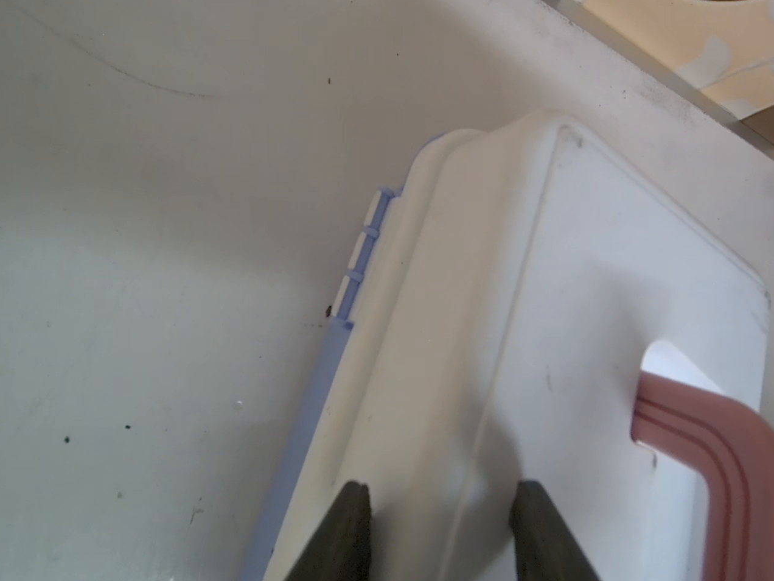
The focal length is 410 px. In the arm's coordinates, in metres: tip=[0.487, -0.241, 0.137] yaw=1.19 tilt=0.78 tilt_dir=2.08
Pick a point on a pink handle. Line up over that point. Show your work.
Pink handle: pixel (689, 422)
Spot straight below the gripper: (439, 509)
Gap right in the picture ≈ 0.051 m
Gap up in the picture ≈ 0.018 m
Picture right, in the arm's axes = (cos(yaw), sin(yaw)) = (cos(1.19), sin(1.19)) = (0.372, 0.928)
Picture up, in the arm's axes = (-sin(yaw), cos(yaw)) = (-0.928, 0.372)
Move = gap right × picture right + gap up × picture up = 0.051 × (0.372, 0.928) + 0.018 × (-0.928, 0.372) = (0.002, 0.054) m
Goal = tip + move = (0.487, -0.241) + (0.002, 0.054) = (0.489, -0.187) m
Distance to move = √(0.002² + 0.054²) = 0.054 m
Already lined up (within 0.02 m)? 0.054 ≥ 0.02, so no
